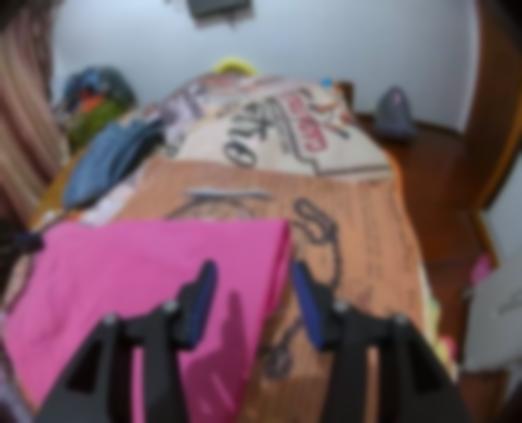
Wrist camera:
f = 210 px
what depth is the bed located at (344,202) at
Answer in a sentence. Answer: The camera sees the bed located at (344,202) at a depth of 264 mm.
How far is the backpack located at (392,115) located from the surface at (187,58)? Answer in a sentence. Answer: The Euclidean distance from the backpack located at (392,115) to the surface at (187,58) measures 1493 mm.
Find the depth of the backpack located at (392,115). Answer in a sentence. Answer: In camera coordinates, the backpack located at (392,115) has a depth of 1075 mm.
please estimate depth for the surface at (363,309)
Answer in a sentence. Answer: The depth of the surface at (363,309) is 168 mm.
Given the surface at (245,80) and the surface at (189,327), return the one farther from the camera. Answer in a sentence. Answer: Between the surface at (245,80) and the surface at (189,327), the more distant from the lens is the surface at (245,80).
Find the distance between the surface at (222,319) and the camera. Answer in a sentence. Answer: The depth of the surface at (222,319) is 125 mm.
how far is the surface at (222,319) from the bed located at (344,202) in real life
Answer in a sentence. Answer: The Euclidean distance from the bed located at (344,202) to the surface at (222,319) measures 214 mm.
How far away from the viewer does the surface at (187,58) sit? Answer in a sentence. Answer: The scene depth at the surface at (187,58) is 1138 mm.
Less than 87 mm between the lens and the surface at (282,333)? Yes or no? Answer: no
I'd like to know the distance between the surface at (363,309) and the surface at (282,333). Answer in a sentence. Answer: Between the surface at (363,309) and the surface at (282,333), the distance is 84 mm.
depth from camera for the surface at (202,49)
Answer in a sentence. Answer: The scene depth at the surface at (202,49) is 1091 mm.
